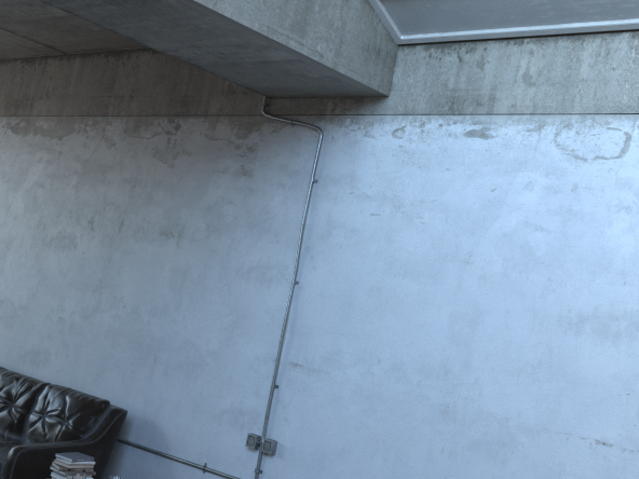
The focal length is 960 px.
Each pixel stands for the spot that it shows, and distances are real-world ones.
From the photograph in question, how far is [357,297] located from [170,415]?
6.12ft

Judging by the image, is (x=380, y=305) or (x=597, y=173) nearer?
(x=597, y=173)

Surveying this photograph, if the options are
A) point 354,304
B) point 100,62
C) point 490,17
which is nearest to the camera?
point 490,17

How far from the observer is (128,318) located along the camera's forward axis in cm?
752

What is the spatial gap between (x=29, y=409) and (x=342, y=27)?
156 inches

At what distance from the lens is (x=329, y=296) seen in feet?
20.4

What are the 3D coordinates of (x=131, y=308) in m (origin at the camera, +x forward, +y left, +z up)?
(7.53, 1.47, -0.53)

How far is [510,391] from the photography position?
5256mm

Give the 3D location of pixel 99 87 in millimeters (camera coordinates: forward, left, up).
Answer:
(8390, 1928, 1332)

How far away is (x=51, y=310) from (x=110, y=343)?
91 cm

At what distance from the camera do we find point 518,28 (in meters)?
5.57

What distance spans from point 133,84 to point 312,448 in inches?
143

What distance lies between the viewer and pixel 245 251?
6811mm

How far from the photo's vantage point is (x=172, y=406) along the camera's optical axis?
701 cm

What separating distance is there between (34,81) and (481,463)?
5946mm

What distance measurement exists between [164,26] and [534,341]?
2.76 m

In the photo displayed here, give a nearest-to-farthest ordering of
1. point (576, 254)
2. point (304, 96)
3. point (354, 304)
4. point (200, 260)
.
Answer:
point (576, 254) → point (354, 304) → point (304, 96) → point (200, 260)

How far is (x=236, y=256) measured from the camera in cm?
686

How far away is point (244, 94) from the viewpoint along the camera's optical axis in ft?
23.4

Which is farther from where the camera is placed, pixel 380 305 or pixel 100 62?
pixel 100 62

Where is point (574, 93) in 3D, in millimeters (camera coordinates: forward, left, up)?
(5321, -1430, 819)

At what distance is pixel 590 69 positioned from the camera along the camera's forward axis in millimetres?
5281

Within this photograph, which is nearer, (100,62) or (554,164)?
(554,164)
